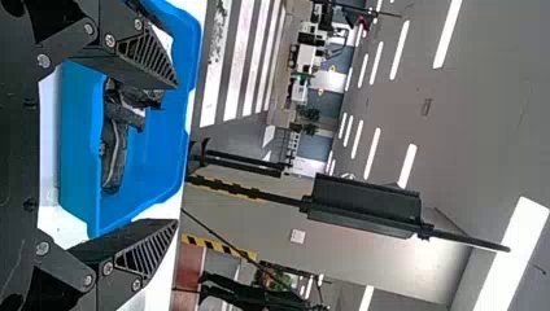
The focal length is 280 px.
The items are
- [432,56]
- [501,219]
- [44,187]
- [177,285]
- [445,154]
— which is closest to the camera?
[44,187]

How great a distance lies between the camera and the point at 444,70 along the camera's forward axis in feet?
12.951

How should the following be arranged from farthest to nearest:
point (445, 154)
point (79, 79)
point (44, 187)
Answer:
point (445, 154), point (44, 187), point (79, 79)

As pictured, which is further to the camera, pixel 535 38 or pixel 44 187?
pixel 535 38

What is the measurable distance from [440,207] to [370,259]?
121.9 centimetres

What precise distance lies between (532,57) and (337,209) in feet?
7.143

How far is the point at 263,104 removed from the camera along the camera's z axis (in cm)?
611.5

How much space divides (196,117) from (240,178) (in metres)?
0.772

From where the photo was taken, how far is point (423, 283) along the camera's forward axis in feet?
8.606

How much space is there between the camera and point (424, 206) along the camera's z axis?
352.8 cm

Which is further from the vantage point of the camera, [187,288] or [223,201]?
[187,288]

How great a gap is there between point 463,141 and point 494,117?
0.482 meters

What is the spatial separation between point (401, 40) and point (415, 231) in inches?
221.22

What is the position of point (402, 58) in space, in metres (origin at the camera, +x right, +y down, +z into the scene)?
(2.724, -2.047, 5.970)

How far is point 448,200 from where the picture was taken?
310.8 cm

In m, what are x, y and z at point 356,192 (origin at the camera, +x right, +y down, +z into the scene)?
(0.542, 0.256, 1.886)

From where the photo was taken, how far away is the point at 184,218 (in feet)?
9.347

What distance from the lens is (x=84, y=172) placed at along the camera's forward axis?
1.066 ft

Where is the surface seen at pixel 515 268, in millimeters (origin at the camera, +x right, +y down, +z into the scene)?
(1702, 814, 1972)

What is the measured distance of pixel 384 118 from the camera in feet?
20.475

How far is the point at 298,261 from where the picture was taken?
2.768 m

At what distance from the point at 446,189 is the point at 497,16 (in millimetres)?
1966

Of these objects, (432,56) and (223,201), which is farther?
(432,56)
